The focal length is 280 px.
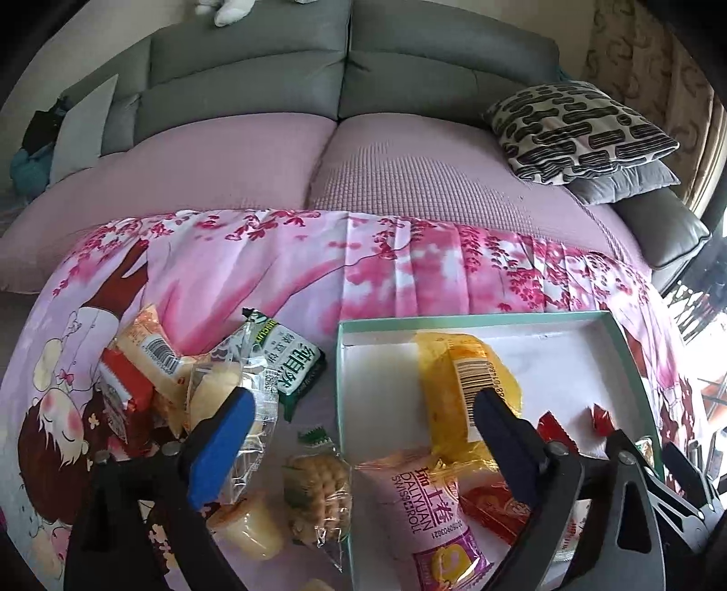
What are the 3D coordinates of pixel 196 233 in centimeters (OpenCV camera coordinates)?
(-18.6, -8.9, 26.6)

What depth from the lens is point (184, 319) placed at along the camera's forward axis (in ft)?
0.678

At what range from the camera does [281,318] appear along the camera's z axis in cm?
21.9

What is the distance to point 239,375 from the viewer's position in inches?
5.34

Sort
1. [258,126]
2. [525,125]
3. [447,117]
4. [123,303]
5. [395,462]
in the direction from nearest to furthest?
[395,462]
[123,303]
[525,125]
[258,126]
[447,117]

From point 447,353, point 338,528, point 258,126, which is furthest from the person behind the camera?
point 258,126

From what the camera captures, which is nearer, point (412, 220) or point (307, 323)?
point (307, 323)

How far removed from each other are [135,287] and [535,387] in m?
0.383

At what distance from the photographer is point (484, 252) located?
0.929 feet

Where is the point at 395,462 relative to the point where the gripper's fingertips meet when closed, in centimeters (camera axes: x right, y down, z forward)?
(1.8, 4.6, 0.5)

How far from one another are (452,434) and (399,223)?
241mm

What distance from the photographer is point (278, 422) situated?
6.74 inches

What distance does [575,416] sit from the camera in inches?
6.97

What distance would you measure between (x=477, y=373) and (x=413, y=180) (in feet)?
1.060

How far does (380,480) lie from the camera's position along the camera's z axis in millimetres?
125

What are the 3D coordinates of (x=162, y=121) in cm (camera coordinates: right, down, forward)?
(-67.5, -64.9, 58.9)

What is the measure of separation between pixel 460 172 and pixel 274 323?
0.386m

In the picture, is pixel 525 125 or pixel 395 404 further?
pixel 525 125

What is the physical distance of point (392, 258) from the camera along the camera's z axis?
267 millimetres

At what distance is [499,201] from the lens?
1.175ft

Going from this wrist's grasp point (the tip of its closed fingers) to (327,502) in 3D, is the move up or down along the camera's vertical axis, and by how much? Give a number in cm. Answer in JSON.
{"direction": "down", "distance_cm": 5.3}

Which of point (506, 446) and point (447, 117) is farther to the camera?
point (447, 117)

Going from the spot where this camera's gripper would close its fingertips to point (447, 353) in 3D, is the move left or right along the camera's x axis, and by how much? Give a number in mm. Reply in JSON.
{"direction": "right", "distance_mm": 53}

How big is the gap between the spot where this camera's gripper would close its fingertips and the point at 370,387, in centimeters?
6.1

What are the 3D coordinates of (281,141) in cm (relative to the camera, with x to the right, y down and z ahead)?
(-17.0, -36.2, 49.0)

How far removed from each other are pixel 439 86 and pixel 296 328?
2.684 ft

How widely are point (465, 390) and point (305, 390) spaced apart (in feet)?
0.335
